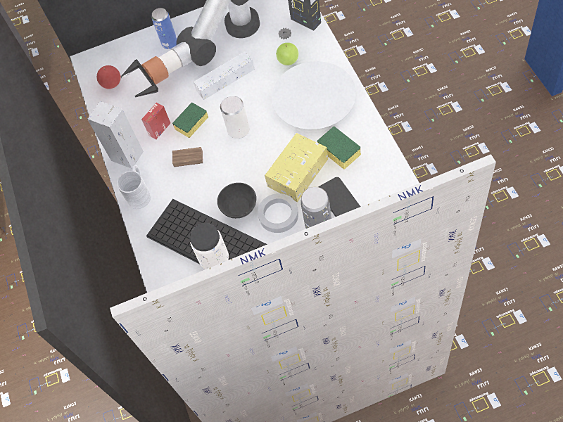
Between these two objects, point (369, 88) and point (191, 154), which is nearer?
point (191, 154)

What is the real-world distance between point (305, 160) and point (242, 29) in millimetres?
543

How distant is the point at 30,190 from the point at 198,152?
586mm

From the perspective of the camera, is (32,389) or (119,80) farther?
(32,389)

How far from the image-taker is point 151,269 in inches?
80.07

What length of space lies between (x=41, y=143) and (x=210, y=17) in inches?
23.97

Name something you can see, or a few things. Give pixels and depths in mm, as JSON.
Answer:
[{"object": "bowl", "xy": [236, 200], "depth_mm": 2102}, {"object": "box", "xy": [156, 121], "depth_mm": 2192}]

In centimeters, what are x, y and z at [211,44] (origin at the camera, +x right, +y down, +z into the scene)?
(-20.7, -49.3, 226.4)

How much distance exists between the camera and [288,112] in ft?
7.27

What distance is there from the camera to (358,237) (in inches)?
61.49

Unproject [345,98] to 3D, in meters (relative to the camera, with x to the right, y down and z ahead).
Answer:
(0.185, -0.328, 2.218)

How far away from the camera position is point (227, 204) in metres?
2.10

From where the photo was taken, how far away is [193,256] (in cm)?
202.2

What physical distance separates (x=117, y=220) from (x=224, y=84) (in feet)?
3.02

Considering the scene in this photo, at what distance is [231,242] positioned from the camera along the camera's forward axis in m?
2.03

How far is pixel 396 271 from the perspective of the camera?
178.6 centimetres

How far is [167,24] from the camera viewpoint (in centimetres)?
231.1

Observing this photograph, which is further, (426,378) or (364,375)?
(426,378)
